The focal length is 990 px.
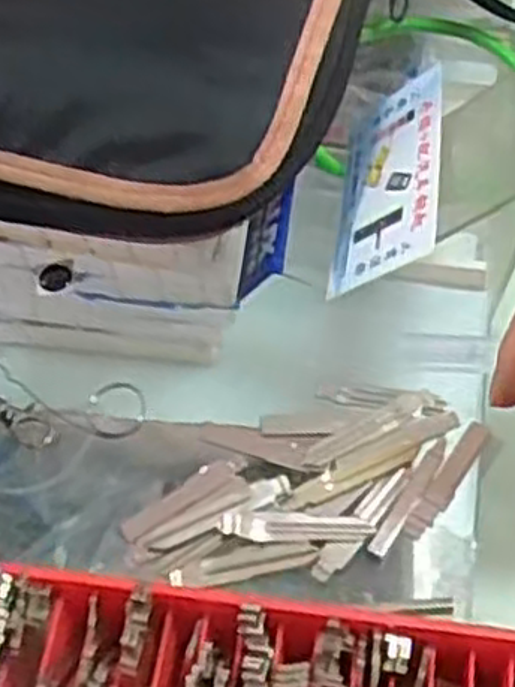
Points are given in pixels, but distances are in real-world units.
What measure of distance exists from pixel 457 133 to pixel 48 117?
15.2cm

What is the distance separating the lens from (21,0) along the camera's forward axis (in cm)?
38.5

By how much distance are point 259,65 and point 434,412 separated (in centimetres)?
15.0

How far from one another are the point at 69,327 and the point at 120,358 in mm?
43

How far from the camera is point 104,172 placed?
362 millimetres

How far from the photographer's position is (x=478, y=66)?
80.9 centimetres

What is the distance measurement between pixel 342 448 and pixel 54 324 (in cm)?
39.3

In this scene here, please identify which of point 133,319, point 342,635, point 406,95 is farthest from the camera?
point 133,319

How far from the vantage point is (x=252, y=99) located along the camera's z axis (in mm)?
372

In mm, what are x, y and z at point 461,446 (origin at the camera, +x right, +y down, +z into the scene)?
(73, 37, 355)

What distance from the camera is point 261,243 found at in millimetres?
388

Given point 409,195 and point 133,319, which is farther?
point 133,319

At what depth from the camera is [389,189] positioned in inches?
14.59

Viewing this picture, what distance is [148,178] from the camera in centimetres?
36.0

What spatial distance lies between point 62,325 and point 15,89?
1.132ft

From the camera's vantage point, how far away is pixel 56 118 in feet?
1.210

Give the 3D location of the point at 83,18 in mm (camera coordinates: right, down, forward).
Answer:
(-69, -128, 382)

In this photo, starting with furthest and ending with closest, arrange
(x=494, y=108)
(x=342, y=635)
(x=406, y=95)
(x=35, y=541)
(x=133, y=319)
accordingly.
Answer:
1. (x=133, y=319)
2. (x=35, y=541)
3. (x=406, y=95)
4. (x=494, y=108)
5. (x=342, y=635)

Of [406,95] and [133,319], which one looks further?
[133,319]

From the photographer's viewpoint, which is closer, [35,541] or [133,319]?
[35,541]

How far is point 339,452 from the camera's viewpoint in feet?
1.169

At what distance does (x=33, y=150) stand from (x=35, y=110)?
1.8 centimetres

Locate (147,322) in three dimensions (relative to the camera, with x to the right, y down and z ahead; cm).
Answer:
(-7.6, -1.5, 69.0)
